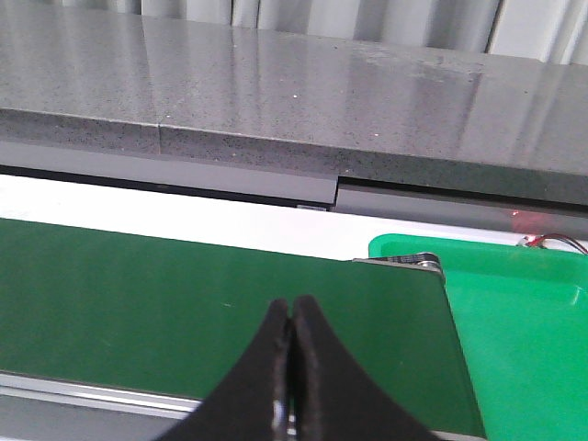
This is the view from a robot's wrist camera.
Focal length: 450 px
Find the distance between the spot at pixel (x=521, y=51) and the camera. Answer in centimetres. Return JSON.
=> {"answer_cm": 104.5}
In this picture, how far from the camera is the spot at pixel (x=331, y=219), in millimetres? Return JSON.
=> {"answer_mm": 577}
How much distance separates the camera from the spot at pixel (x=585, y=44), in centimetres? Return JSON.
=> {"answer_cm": 103.0}
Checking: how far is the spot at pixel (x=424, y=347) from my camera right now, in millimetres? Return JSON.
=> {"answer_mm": 320}
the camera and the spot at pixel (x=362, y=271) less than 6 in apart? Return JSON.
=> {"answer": false}
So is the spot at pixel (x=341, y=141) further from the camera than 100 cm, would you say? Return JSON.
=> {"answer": false}
